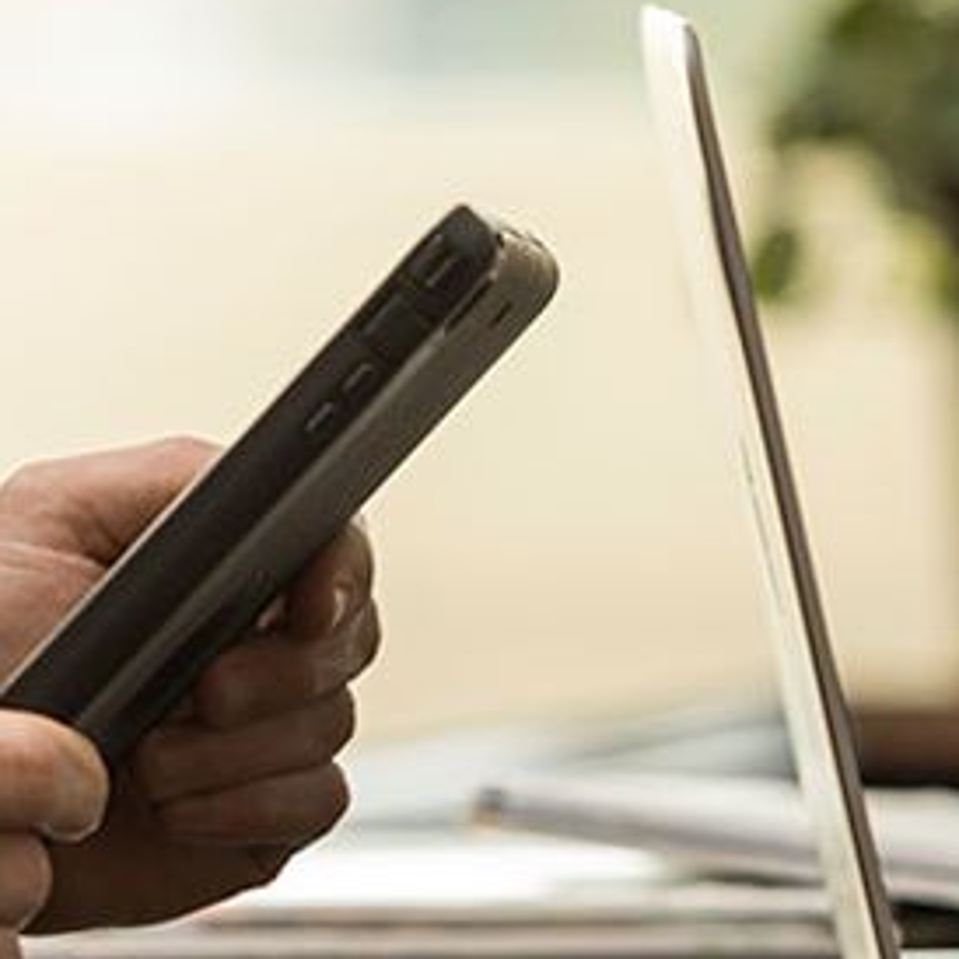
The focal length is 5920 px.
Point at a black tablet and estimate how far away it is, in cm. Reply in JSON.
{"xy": [285, 481], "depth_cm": 119.7}
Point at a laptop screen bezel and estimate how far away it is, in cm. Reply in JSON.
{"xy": [778, 544], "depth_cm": 118.8}
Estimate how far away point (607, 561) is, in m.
3.69
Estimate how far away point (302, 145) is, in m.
3.70
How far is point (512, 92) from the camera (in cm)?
381.2
